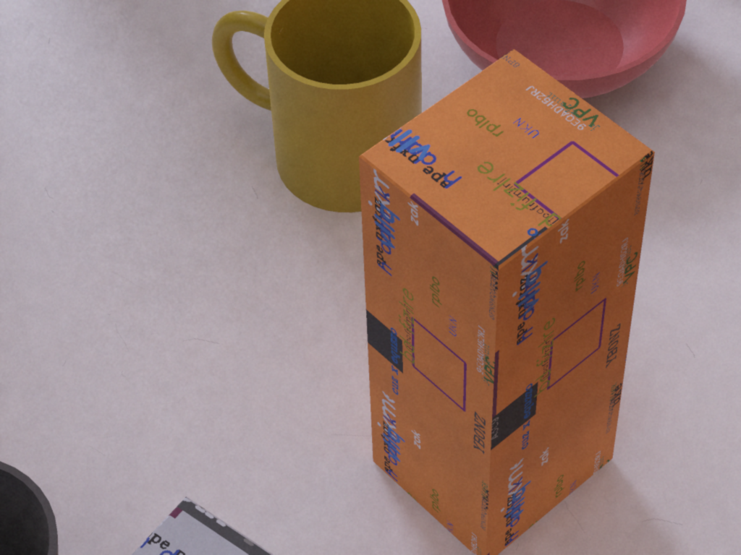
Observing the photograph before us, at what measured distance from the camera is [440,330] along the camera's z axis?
702 millimetres

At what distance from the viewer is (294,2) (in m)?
0.891

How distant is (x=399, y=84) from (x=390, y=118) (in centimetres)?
1.9

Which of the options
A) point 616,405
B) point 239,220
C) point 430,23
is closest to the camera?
point 616,405

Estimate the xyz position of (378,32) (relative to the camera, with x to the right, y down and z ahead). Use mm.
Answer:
(4, -118, 914)

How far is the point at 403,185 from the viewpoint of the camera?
2.175 feet

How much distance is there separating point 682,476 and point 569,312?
0.506ft

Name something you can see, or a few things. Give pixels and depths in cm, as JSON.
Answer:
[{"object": "mug", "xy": [323, 112], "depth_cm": 86.5}]

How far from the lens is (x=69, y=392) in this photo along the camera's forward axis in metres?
0.858

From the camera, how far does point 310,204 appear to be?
922 mm

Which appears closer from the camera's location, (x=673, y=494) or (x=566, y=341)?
(x=566, y=341)

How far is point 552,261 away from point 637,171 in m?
0.044

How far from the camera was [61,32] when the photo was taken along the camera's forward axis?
1.000m

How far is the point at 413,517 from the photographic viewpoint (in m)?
0.814

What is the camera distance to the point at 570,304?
0.699m

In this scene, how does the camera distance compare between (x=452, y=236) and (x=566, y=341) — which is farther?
(x=566, y=341)

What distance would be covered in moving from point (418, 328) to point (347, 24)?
0.807ft

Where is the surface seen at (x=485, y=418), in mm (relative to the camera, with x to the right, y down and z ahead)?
(43, 53, 716)
